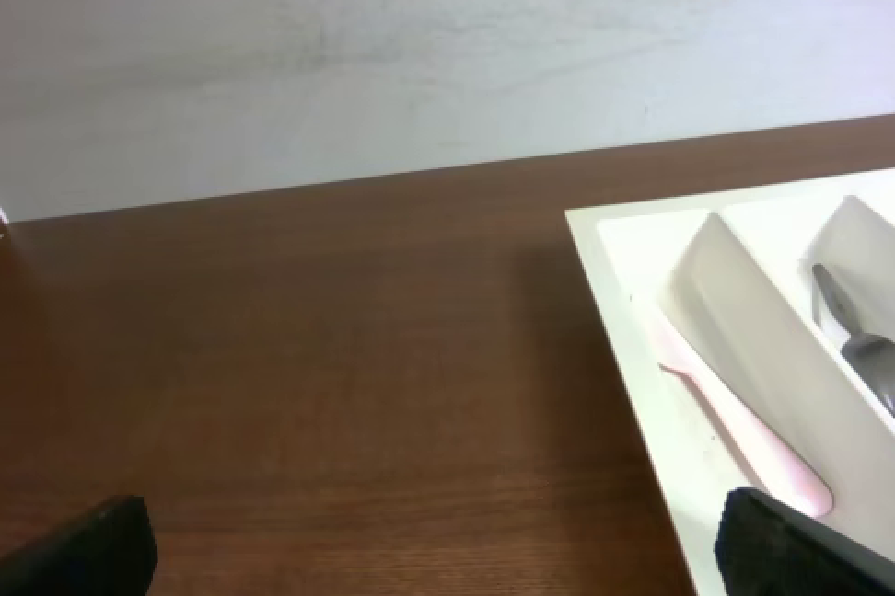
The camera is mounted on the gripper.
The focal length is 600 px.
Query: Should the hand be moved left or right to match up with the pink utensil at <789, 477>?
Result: right
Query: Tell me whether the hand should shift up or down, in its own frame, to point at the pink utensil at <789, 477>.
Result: down
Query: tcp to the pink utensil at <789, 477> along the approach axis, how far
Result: 13.8 cm
